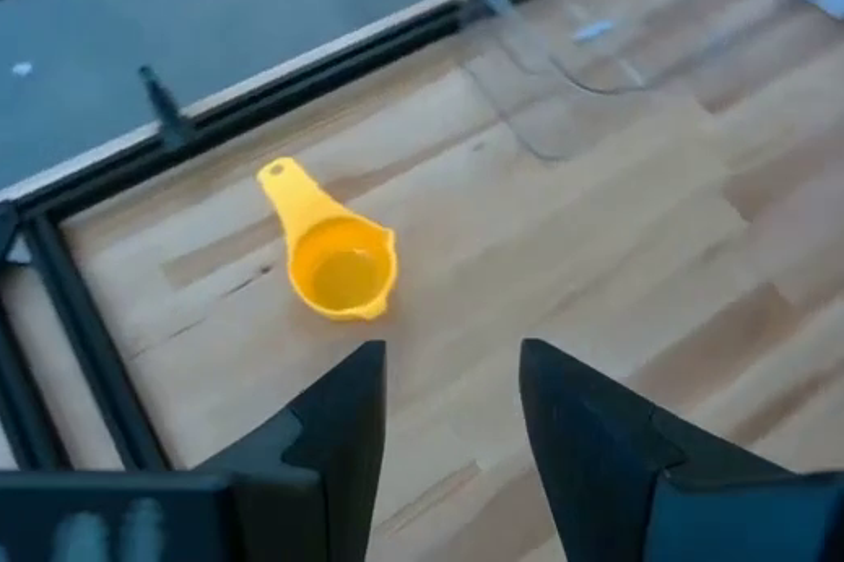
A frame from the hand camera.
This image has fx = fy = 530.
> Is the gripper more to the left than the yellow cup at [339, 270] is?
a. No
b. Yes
a.
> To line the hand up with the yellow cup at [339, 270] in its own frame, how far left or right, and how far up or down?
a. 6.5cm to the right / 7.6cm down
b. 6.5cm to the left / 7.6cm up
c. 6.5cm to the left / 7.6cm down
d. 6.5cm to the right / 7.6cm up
c.
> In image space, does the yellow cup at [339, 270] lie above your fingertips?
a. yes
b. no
a.
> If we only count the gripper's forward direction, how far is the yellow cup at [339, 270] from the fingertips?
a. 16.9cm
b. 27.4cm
b.
